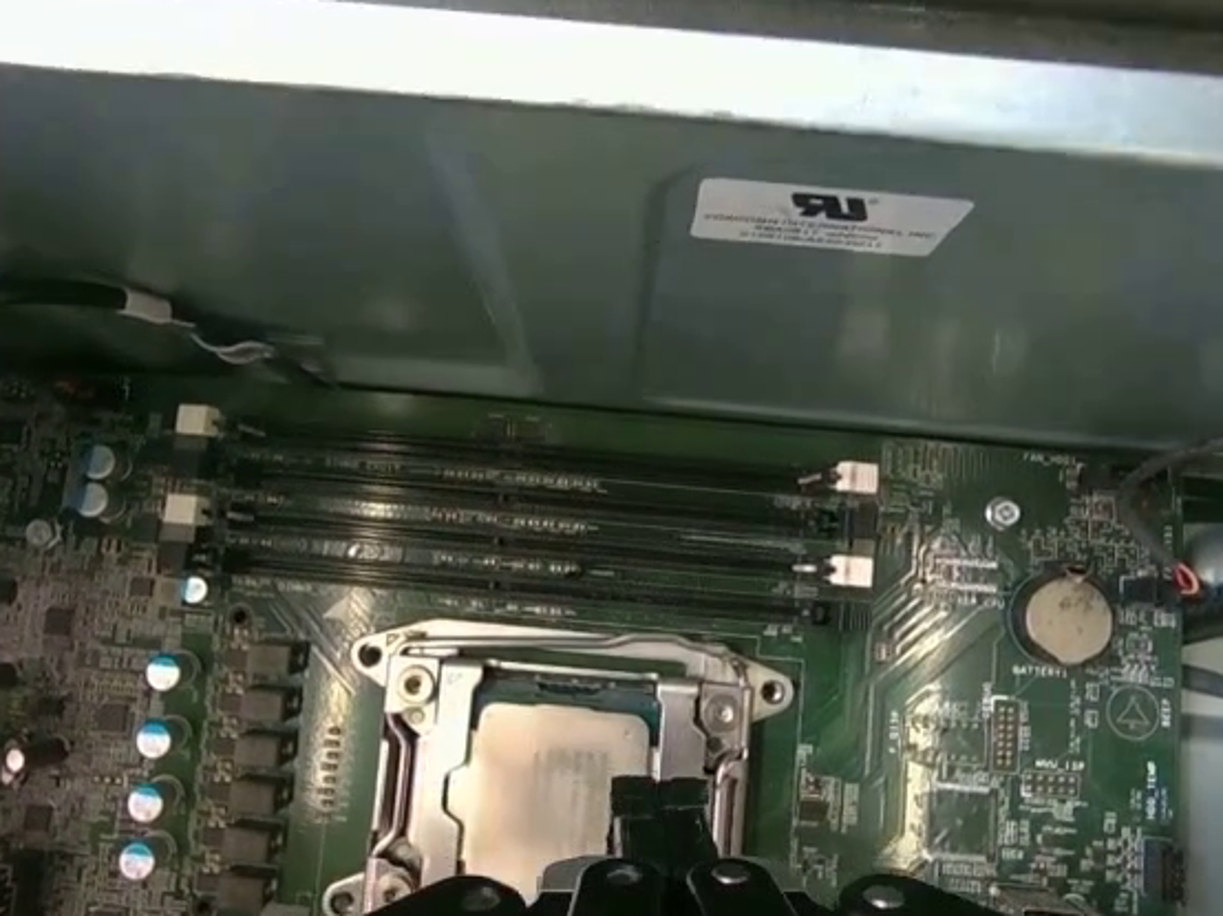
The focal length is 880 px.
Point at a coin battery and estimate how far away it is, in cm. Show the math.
Location: (1062, 614)
Edges: (1025, 581), (1100, 655)
Size in pixels = sqrt((1100 - 1025)**2 + (655 - 581)**2) = 105 px
True size ~ 2.3 cm
Distance from the camera = focal length * true size / size in pixels = 880 * 2.3 / 105 = 19.3 cm
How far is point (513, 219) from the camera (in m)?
0.110
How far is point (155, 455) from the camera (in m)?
0.209
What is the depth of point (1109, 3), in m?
0.062
